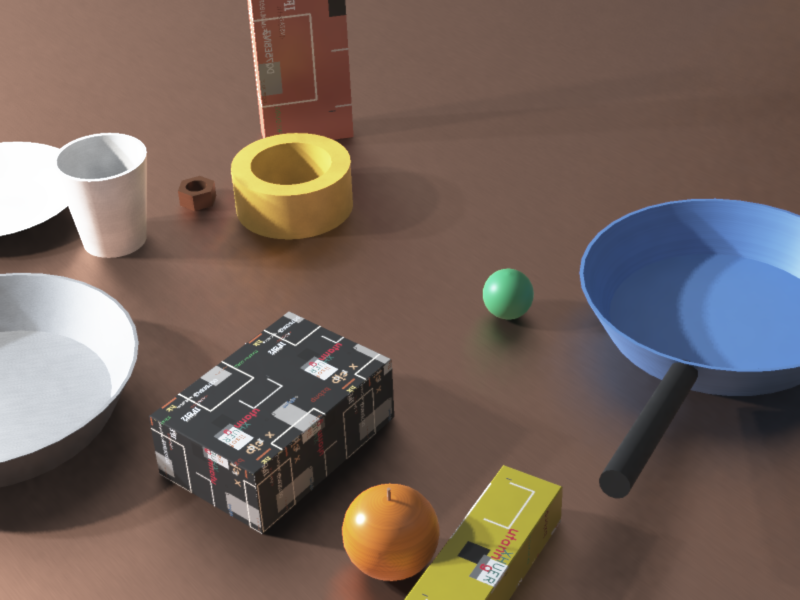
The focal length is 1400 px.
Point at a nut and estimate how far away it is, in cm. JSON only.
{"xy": [197, 193], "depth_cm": 133.0}
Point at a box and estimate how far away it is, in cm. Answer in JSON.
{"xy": [273, 419], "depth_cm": 100.5}
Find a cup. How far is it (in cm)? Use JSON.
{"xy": [109, 200], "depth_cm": 123.3}
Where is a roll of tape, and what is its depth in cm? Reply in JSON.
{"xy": [297, 201], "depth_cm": 126.9}
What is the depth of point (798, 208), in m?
1.307
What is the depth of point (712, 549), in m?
0.970
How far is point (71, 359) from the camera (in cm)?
115.5
